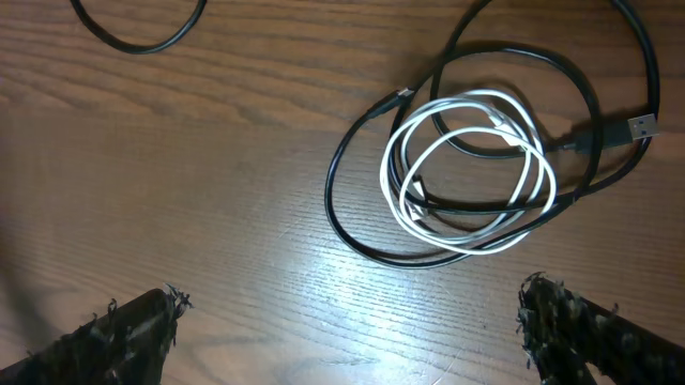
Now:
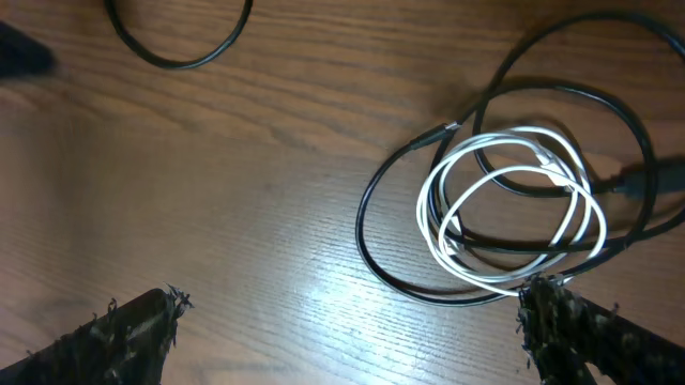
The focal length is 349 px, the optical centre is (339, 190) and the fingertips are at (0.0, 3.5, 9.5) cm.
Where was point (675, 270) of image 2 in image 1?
[623, 220]
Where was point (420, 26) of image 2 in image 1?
out of view
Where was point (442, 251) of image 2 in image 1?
[405, 216]
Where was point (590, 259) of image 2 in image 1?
[542, 214]
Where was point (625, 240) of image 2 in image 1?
[574, 195]
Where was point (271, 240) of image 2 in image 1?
[246, 216]
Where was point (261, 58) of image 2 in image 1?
[224, 37]
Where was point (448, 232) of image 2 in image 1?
[412, 198]
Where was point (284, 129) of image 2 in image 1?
[250, 107]
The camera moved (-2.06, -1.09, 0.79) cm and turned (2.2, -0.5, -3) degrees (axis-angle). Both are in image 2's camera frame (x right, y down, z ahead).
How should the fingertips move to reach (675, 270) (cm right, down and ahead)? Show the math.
Match in image 1: (623, 220)
Lens distortion: small
With the camera's turn undone = (623, 220) rotated by (-2.2, 0.5, 3) degrees = (627, 249)
Disparity in x = 627 - 675 = -48 px
Pixels from centre = 627 - 339 = 288 px
Depth = (focal length * move right - pixels from centre * move ahead) / disparity = (349 * (-2.06) - 288 * 0.79) / (-48) = (-718.94 - 227.52) / (-48) = -946.46 / (-48) = 19.7 cm
Right of the camera: about 19.3 cm
Down from the camera: about 4.5 cm
From the fingertips = (right, down, depth) - fingertips = (19.3, 4.5, 19.7) - (0.0, 3.5, 9.5) = (19.3, 1.0, 10.2) cm
Is that point where the fingertips would close? no
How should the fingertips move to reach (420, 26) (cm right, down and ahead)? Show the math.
Match in image 1: out of view, so can't triangulate
Depth by eye: about 22.1 cm
Right of the camera = (x - centre x) * depth / focal length = (420 - 339) * 22.1 / 349 = 5.1 cm
Down from the camera = (y - centre y) * depth / focal length = (26 - 190) * 22.1 / 349 = -10.4 cm
From the fingertips = (right, down, depth) - fingertips = (5.1, -10.4, 22.1) - (0.0, 3.5, 9.5) = (5.1, -13.9, 12.6) cm
Is that point where the fingertips would close? no
